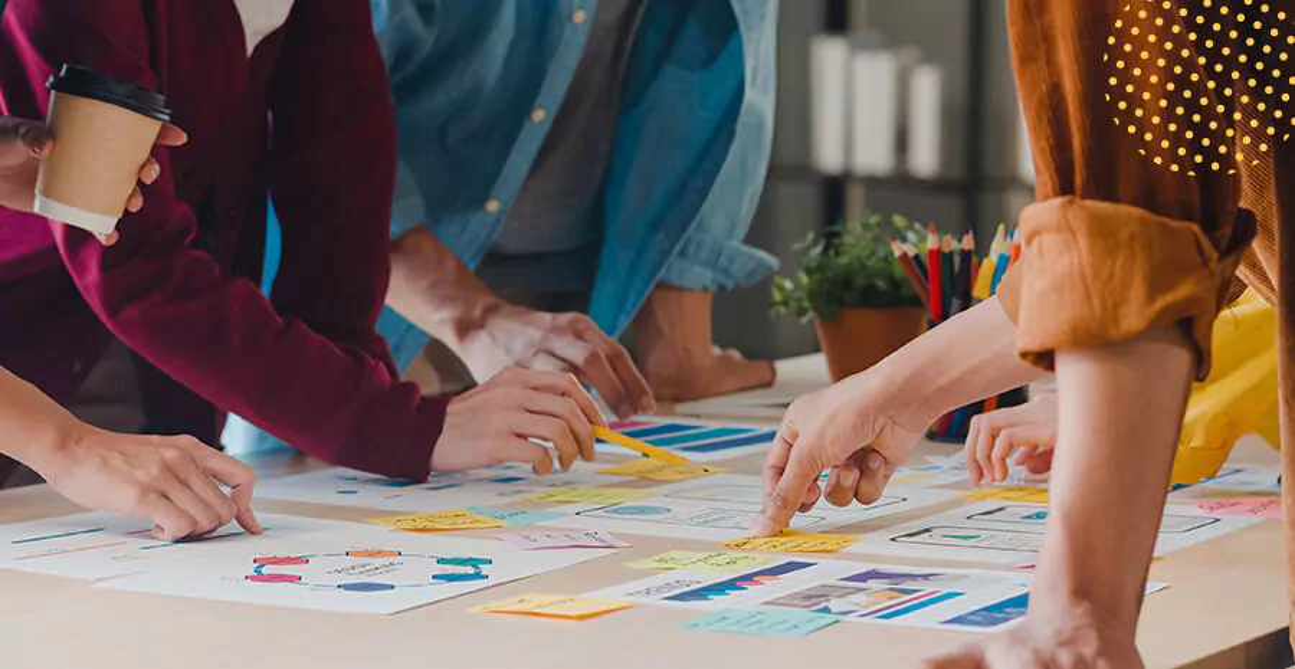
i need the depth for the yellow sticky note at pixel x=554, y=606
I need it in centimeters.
Estimated at 128 cm.

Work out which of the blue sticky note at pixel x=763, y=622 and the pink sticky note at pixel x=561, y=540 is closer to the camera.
The blue sticky note is closest.

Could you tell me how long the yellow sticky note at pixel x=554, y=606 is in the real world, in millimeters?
Roughly 84 mm at its longest.

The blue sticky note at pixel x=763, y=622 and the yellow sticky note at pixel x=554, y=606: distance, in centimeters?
I'd say 11 cm.

